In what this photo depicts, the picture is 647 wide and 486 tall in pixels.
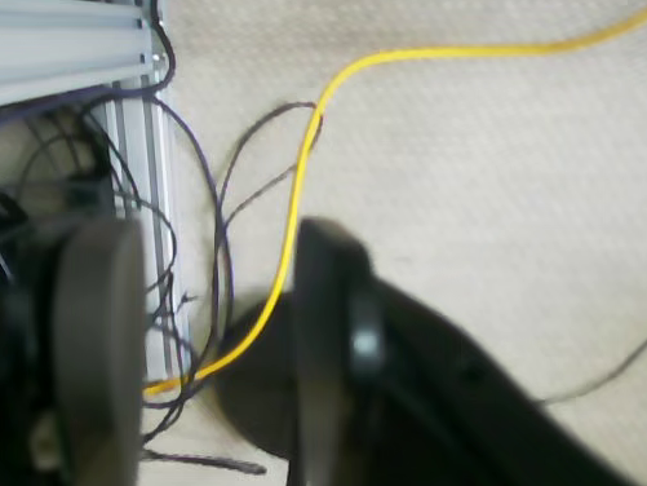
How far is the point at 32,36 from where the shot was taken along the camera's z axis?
43.4 cm

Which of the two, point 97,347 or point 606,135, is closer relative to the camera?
point 97,347

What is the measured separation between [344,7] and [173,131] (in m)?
0.22

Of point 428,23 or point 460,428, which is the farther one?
point 428,23

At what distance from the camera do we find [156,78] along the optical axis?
2.412 feet

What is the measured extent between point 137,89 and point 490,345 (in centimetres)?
49.1

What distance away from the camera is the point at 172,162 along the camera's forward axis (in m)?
0.80

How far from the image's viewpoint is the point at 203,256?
825 mm

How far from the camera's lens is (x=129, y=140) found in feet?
2.51

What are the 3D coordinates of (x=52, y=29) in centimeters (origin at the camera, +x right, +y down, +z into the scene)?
(-18.1, -14.2, 46.1)

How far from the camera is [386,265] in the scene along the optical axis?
2.726 ft

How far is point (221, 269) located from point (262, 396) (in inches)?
6.41

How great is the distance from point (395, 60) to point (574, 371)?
410 mm

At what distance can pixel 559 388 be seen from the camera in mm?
868

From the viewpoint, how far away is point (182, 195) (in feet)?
2.65

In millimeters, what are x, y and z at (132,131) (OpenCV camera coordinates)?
(-210, -122, 763)

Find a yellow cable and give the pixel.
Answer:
[408,54]
